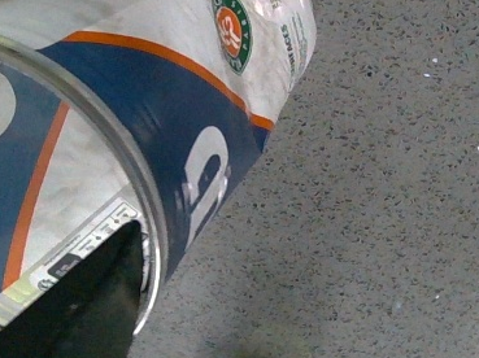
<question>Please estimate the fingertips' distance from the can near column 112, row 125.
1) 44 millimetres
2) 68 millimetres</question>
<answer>1</answer>
